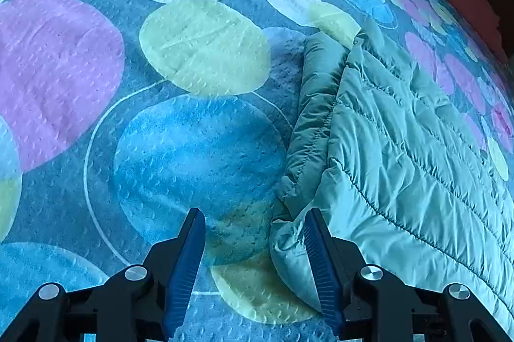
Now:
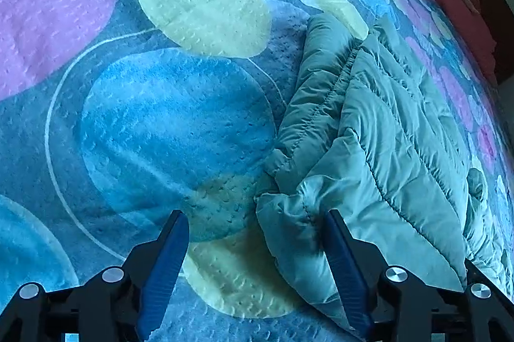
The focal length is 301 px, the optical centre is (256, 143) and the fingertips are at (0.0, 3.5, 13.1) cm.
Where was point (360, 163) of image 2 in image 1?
[347, 188]
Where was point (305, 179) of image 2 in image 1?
[309, 202]
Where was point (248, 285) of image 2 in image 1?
[275, 296]
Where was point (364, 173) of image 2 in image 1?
[352, 195]
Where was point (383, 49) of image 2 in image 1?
[368, 57]
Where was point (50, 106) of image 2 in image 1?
[84, 166]
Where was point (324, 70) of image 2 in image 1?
[321, 92]
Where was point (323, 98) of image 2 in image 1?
[323, 121]
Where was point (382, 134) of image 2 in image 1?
[366, 154]
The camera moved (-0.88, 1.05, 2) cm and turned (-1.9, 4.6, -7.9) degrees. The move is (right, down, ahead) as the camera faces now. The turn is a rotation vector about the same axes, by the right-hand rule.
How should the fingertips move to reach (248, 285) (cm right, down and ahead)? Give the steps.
Match in image 1: (275, 296)
Lens distortion: large, but it has little effect on this depth
Without the rotation = (275, 296) rotated by (1.9, -4.6, 7.9) degrees = (231, 283)
Disparity in x = 231 − 248 = -17 px
Pixels from centre = 231 − 256 = -25 px
Depth = (focal length × move right − pixels from centre × move ahead) ÷ disparity = (301 × (-0.88) − (-25) × 2) ÷ (-17) = (-264.88 − (-50)) ÷ (-17) = -214.88 ÷ (-17) = 12.6 cm
Right of the camera ≈ -0.3 cm
Down from the camera ≈ 6.5 cm
From the fingertips = (right, down, depth) − fingertips = (-0.3, 6.5, 12.6) − (0.0, 3.5, 13.1) = (-0.3, 3.0, -0.5) cm
Would closing now pinch that exact spot? no
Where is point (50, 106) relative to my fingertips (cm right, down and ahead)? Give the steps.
Match in image 1: (84, 166)
Lens distortion: too large to triangulate
Depth by eye ≈ 11.1 cm
Right of the camera ≈ -9.2 cm
Down from the camera ≈ -1.7 cm
From the fingertips = (right, down, depth) − fingertips = (-9.2, -1.7, 11.1) − (0.0, 3.5, 13.1) = (-9.2, -5.2, -2.0) cm
Would closing now pinch that exact spot? no
